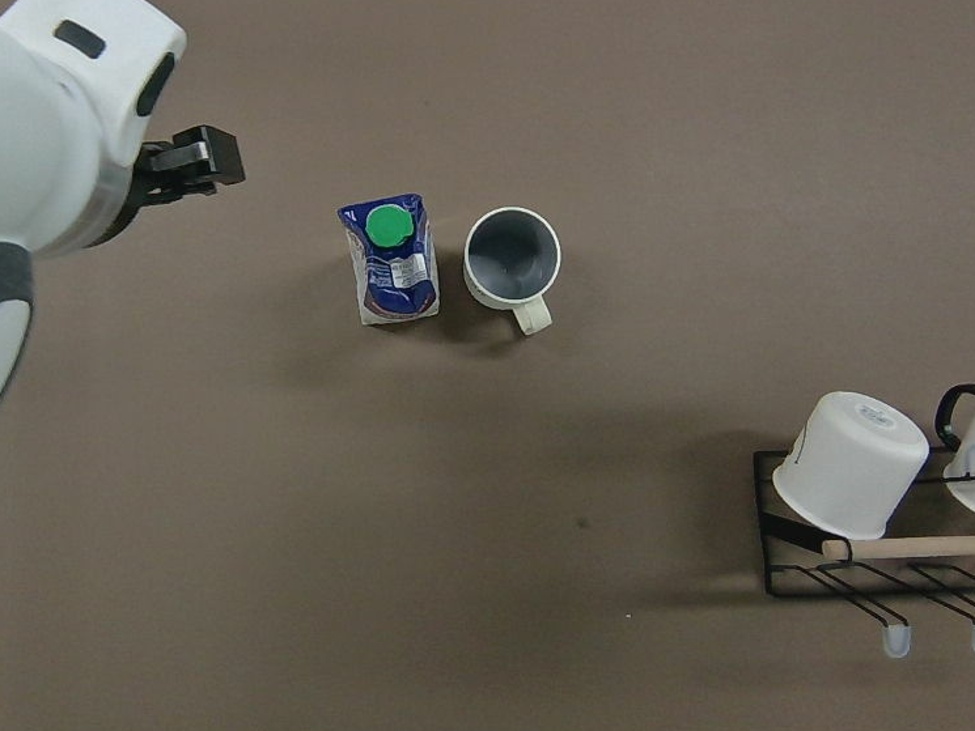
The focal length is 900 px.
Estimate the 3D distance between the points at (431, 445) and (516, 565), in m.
0.135
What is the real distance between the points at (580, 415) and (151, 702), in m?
0.474
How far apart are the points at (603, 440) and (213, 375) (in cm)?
37.3
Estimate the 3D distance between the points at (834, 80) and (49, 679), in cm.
93.2
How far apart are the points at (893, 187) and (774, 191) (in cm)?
11.6
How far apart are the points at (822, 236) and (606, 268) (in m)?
0.207
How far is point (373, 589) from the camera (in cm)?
82.6
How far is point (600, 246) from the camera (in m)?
0.861
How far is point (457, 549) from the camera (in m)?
0.835
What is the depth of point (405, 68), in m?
0.880
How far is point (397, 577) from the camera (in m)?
0.829
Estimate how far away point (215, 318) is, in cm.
85.3
